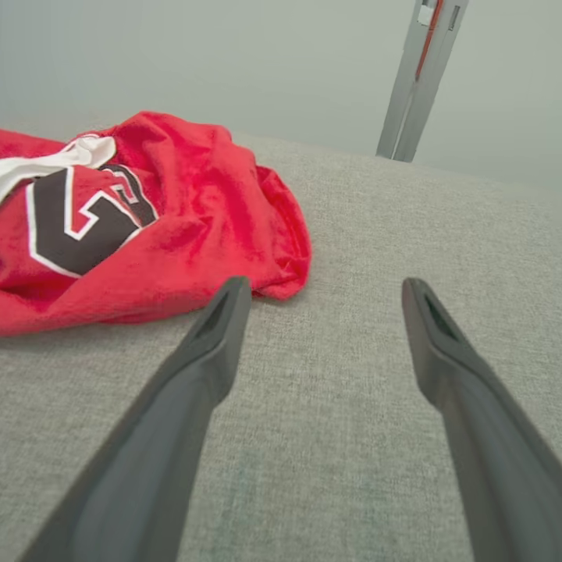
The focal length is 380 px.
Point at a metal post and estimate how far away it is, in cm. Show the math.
Pixel: (414, 87)
Edge pixels: (398, 70), (439, 83)
Span in pixels = √((439 - 398)² + (83 - 70)²) = 43 px
True span ≈ 7.6 cm
Distance = focal length × true span / span in pixels = 380 × 7.6 / 43 = 67.2 cm
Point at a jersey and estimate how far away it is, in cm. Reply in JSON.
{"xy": [165, 225], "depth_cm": 19.0}
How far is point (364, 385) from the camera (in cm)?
18.1
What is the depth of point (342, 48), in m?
0.629
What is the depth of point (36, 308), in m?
0.159
